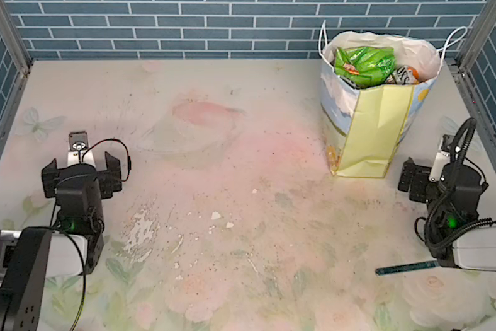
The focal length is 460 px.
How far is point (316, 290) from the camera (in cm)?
86.5
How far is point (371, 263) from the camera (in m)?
0.898
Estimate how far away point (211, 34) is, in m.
1.227
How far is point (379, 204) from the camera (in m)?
0.974
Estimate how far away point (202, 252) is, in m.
0.907
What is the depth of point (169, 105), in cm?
115.6
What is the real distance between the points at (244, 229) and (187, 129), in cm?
28.3
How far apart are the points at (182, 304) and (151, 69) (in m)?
0.616
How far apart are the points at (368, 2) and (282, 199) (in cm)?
53.2
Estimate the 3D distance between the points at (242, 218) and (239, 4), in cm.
51.7
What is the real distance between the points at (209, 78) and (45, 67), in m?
0.447
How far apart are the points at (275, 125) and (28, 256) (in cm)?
72.0
